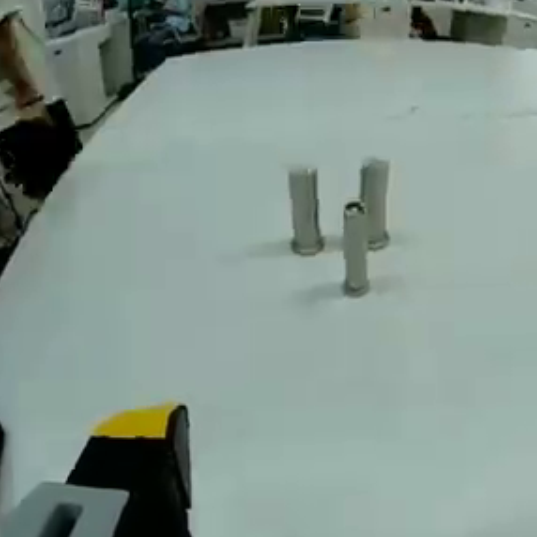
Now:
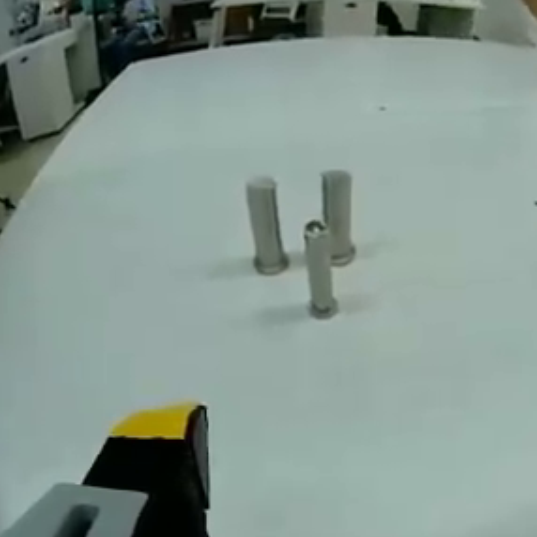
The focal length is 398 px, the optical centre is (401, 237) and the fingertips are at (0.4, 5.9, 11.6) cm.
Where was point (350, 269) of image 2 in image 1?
[384, 253]
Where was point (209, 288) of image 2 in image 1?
[244, 269]
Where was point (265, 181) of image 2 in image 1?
[305, 169]
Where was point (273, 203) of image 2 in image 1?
[313, 189]
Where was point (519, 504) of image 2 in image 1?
[536, 496]
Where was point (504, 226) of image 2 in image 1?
[529, 225]
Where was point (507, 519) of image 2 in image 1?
[524, 511]
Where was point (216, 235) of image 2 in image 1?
[254, 220]
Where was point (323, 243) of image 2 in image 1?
[361, 225]
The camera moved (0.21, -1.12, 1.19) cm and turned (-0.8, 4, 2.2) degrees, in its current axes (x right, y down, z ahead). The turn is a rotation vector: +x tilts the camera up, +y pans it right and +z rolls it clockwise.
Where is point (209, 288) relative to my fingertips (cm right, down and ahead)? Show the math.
In image 1: (244, 269)
Lens distortion: too large to triangulate
Depth ~ 24.4 cm
Right of the camera ~ -12.9 cm
Down from the camera ~ 3.4 cm
From the fingertips = (right, down, depth) - fingertips = (-12.9, 3.4, 24.4) - (0.4, 5.9, 11.6) = (-13.3, -2.5, 12.8) cm
Between the fingers? no
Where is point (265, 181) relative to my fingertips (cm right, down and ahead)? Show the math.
In image 1: (305, 169)
Lens distortion: small
Without the rotation = (305, 169) rotated by (0.8, -4, -2.2) degrees = (272, 166)
Parallax in y = 166 - 181 = -15 px
Pixels from centre = 166 - 237 = -71 px
Depth = (focal length * move down - pixels from centre * move ahead) / parallax = (398 * (-1.12) - (-71) * 1.19) / (-15) = (-445.76 - (-84.49)) / (-15) = -361.27 / (-15) = 24.1 cm
Right of the camera ~ -8.6 cm
Down from the camera ~ -3.6 cm
From the fingertips = (right, down, depth) - fingertips = (-8.6, -3.6, 24.1) - (0.4, 5.9, 11.6) = (-9.0, -9.5, 12.5) cm
Between the fingers? no
